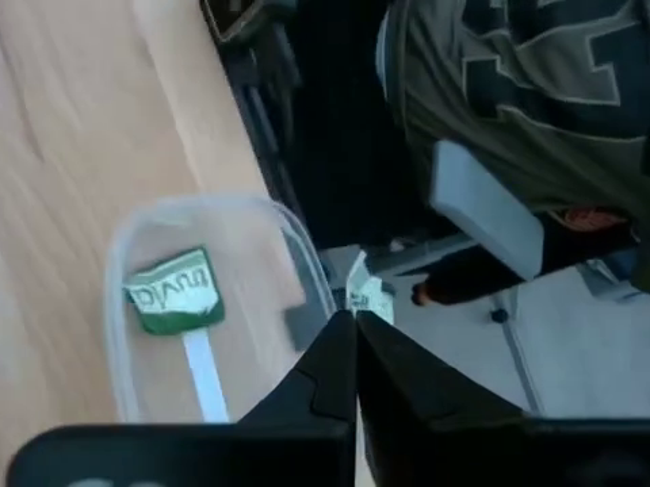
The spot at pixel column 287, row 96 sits 26.8 centimetres from the camera.
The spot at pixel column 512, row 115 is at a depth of 57.5 centimetres.
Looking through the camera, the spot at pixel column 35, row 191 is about 18.5 centimetres away.
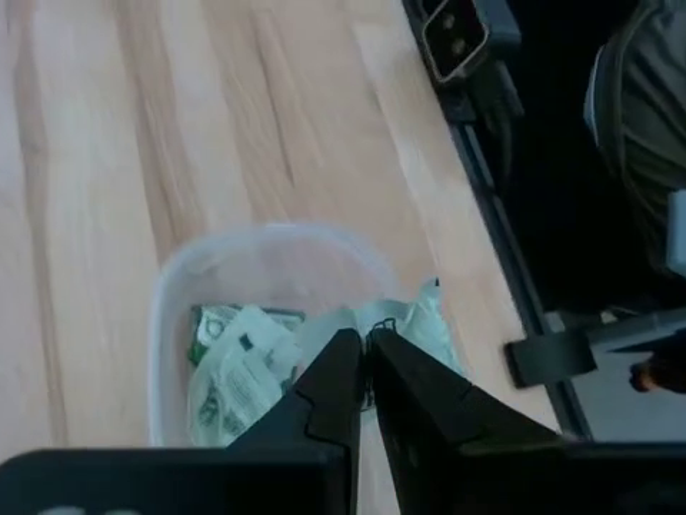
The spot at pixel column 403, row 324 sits 11.2 centimetres from the camera.
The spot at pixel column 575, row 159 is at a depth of 65.7 centimetres.
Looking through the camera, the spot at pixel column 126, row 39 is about 23.0 centimetres away.
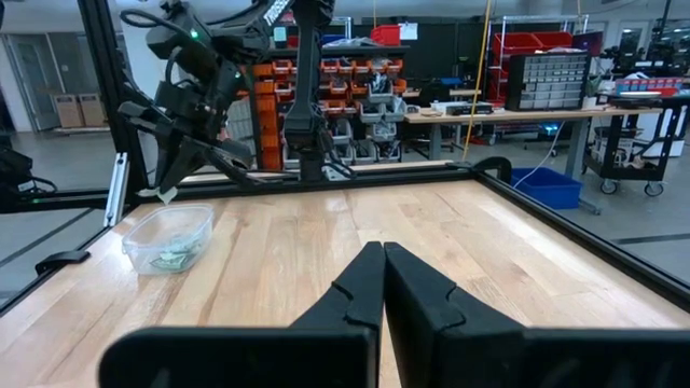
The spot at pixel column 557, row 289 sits 39.1 centimetres from the camera.
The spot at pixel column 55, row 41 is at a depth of 440.0 centimetres.
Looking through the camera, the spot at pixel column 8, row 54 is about 432.7 centimetres away.
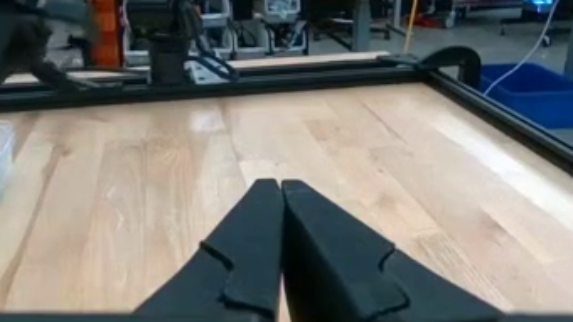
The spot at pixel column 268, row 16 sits 220.0 centimetres from the camera.
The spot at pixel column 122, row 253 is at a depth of 40.5 centimetres.
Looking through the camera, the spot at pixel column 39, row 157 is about 54.6 centimetres away.
